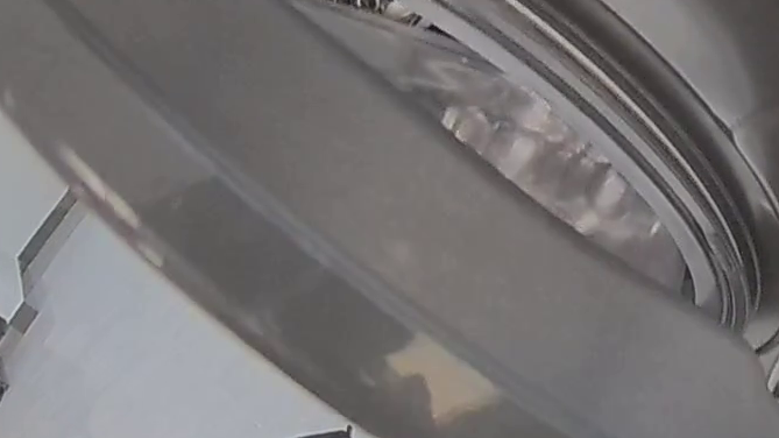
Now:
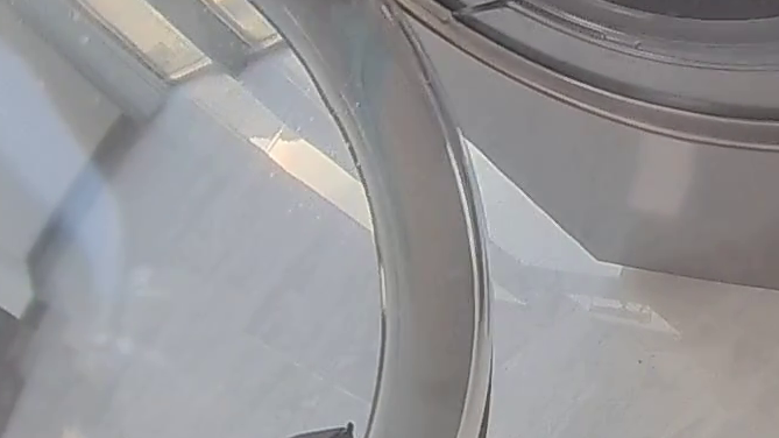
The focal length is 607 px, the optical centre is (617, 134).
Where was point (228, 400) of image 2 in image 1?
out of view
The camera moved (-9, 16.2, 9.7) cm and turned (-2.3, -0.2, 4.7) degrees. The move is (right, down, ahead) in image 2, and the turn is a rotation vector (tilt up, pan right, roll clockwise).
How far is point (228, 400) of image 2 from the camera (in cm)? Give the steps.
In image 1: out of view, so can't triangulate
Depth by eye ≈ 87.2 cm
